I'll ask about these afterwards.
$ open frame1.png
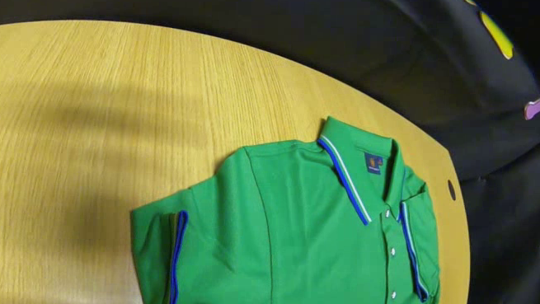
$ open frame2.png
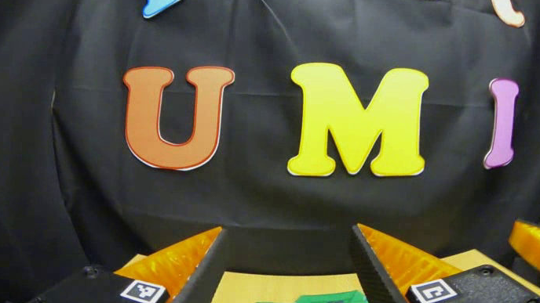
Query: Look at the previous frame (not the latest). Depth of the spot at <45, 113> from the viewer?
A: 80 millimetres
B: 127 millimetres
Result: B
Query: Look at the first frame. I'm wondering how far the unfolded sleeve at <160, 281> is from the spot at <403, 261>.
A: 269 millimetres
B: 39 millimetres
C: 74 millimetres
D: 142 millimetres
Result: A
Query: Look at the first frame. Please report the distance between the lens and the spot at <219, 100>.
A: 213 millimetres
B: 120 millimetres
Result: A
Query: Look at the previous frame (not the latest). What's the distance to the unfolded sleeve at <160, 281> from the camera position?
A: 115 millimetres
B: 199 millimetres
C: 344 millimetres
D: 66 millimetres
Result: A
